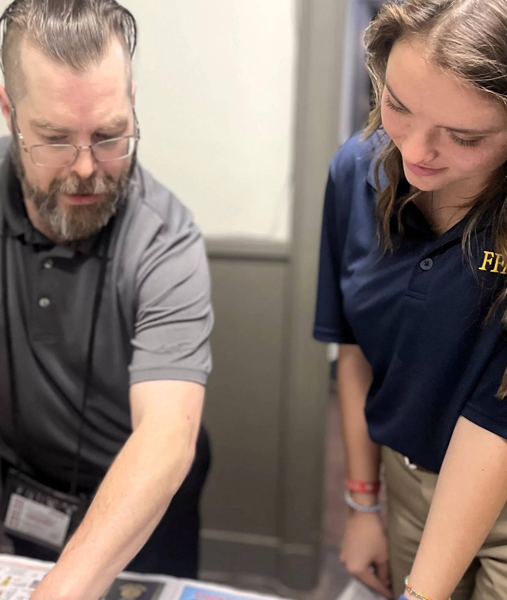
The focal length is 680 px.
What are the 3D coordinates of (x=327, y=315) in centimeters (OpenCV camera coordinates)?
(11, 2, 98)

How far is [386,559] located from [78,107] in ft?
2.56

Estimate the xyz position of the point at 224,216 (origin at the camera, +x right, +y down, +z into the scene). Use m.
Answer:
(-0.07, -0.19, 1.59)

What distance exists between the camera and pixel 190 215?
1007mm

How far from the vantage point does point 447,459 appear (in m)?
0.80

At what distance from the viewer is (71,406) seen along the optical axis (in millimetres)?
1027

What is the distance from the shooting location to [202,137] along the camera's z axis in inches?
49.6

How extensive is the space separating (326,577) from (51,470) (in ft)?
3.68

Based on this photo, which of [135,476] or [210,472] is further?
[210,472]

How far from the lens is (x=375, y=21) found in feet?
2.28

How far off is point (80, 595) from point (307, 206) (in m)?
1.06

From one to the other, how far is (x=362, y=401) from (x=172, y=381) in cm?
31

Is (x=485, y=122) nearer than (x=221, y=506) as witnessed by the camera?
Yes

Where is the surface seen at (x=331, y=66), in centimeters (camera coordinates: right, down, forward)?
(17, -50, 148)

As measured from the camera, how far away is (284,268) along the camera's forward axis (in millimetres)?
1647

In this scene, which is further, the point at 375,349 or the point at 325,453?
the point at 325,453

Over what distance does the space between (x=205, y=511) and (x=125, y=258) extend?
3.67 ft

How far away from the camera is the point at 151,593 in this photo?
0.89 m

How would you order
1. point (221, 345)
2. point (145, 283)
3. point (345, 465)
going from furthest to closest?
point (221, 345)
point (345, 465)
point (145, 283)

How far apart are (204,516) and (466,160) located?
142cm

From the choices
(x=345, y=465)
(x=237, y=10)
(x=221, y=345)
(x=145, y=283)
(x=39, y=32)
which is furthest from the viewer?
(x=221, y=345)

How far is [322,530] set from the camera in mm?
1832

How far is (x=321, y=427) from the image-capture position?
1.73 metres
